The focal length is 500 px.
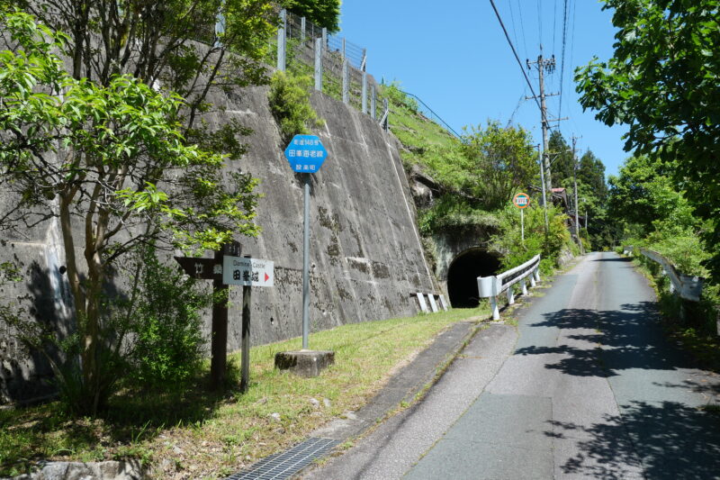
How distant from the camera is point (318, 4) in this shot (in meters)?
35.5

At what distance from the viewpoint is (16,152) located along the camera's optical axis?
13.5 ft

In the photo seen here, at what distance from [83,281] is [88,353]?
4.23ft

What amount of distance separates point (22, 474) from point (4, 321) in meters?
2.63

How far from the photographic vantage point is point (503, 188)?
26.7m

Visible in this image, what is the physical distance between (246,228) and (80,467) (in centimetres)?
292

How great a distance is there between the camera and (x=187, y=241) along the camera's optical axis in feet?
16.6

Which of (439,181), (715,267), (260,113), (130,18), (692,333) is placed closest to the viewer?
(130,18)

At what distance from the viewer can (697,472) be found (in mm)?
4488

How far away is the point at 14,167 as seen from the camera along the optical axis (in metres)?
4.60

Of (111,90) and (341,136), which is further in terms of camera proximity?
(341,136)

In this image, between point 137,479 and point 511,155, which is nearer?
point 137,479

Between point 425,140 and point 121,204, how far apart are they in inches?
1048

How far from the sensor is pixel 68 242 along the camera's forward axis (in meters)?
5.27

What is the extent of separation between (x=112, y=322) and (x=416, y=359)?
16.5ft

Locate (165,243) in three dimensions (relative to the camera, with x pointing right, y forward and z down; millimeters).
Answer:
(-3413, 8703, 63)

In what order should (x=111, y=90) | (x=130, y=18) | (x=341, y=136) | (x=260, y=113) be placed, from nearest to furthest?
(x=111, y=90) < (x=130, y=18) < (x=260, y=113) < (x=341, y=136)

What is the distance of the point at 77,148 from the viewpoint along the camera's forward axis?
4203 mm

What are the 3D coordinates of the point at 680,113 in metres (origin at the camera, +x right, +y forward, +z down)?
(4.03, 6.24, -1.59)

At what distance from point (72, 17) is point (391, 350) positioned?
6959 millimetres

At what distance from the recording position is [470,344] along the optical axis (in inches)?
390

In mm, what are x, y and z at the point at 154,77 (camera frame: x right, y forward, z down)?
(-2552, 6164, -2010)

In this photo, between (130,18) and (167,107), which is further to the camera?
(130,18)
